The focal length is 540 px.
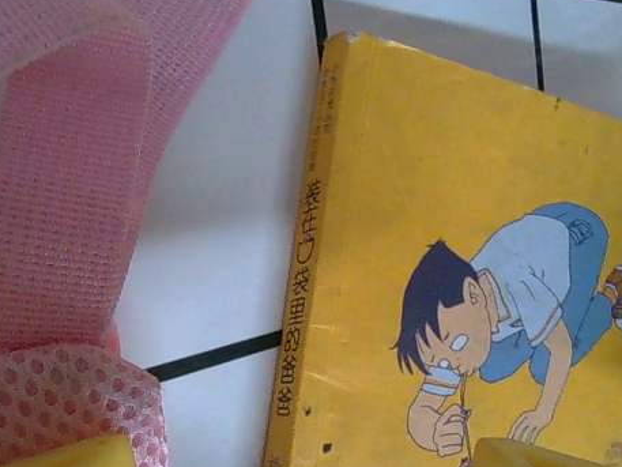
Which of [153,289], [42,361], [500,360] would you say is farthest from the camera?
[500,360]

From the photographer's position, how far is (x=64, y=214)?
96mm

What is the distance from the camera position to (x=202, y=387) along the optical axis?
0.402 feet

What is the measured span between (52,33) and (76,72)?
17mm

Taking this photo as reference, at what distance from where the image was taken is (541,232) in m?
0.161

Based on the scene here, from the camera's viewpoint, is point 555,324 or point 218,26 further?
point 555,324

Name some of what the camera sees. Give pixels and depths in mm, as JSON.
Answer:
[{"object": "yellow book", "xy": [433, 169], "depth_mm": 143}]

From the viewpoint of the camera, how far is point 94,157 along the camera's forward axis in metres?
0.097

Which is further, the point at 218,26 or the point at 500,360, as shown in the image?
the point at 500,360

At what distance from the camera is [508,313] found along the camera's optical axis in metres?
0.158

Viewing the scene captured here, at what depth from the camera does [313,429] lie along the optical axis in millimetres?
127

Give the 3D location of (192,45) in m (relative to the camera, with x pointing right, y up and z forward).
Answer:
(-0.027, 0.042, 0.123)

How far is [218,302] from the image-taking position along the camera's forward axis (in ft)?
0.410

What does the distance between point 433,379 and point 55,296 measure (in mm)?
98

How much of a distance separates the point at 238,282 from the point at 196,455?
4.1 cm

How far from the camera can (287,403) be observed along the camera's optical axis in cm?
12.8

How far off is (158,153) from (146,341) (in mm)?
41

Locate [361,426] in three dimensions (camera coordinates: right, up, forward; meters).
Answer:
(0.013, -0.049, 0.134)
